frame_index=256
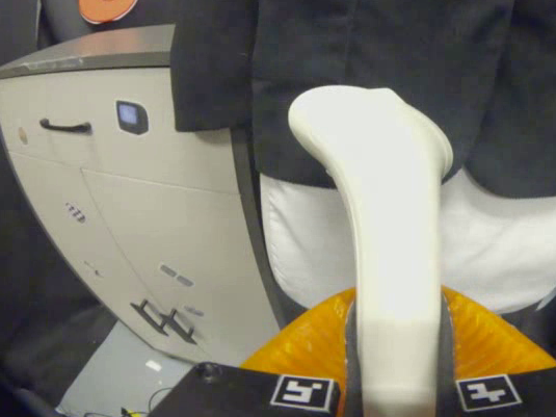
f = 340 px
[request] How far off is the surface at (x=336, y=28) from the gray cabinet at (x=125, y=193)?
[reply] around 0.341 m
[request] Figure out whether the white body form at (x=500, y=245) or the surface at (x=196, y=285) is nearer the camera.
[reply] the white body form at (x=500, y=245)
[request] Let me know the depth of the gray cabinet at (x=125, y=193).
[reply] around 0.404 m
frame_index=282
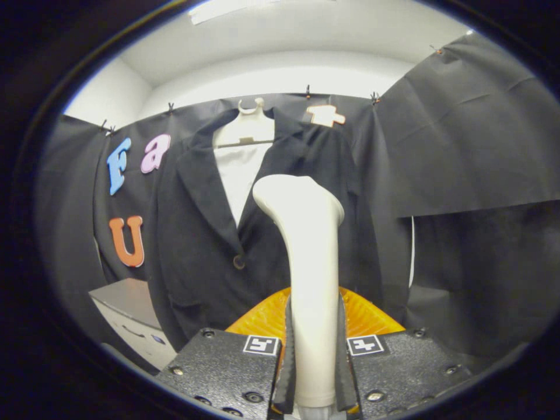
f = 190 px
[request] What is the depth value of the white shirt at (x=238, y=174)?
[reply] around 0.306 m
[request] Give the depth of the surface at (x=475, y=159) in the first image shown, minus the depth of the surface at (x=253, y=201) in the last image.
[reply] -0.059 m
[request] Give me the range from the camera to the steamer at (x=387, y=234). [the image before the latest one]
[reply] around 0.116 m
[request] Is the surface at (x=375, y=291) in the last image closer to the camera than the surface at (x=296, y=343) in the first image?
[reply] no
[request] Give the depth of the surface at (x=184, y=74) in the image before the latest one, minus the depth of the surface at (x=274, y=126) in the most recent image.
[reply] -0.097 m
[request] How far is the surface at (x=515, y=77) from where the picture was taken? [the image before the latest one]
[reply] around 0.175 m
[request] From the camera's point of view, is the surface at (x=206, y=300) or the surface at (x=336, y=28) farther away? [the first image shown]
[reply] the surface at (x=206, y=300)
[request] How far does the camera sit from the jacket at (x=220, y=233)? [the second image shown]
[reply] around 0.265 m
